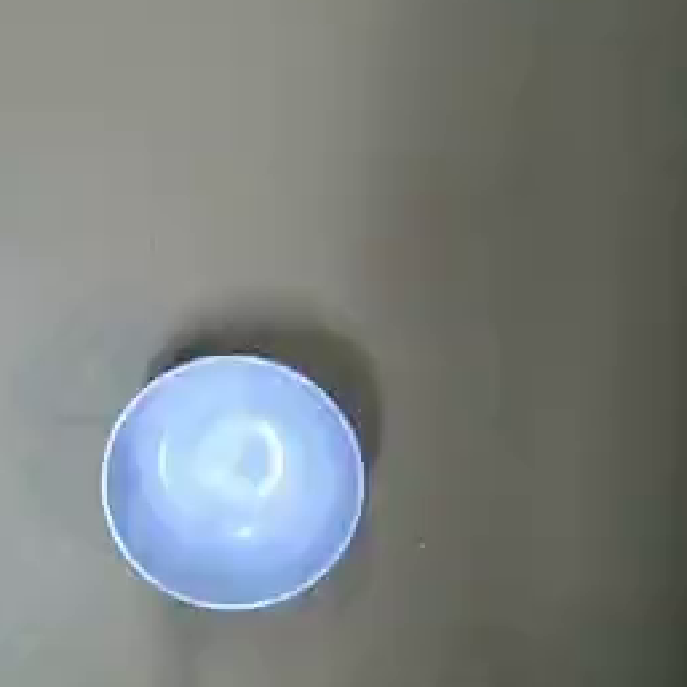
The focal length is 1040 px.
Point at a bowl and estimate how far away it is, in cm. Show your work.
Location: (233, 479)
Opposite edges: (102, 482), (364, 482)
Size in the image = 364 - 102 = 262 px
Real size ~ 13.7 cm
Distance from the camera = focal length * real size / size in the image = 1040 * 13.7 / 262 = 54.4 cm
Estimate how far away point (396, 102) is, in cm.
55.7
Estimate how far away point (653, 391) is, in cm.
57.7
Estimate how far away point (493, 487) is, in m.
0.59
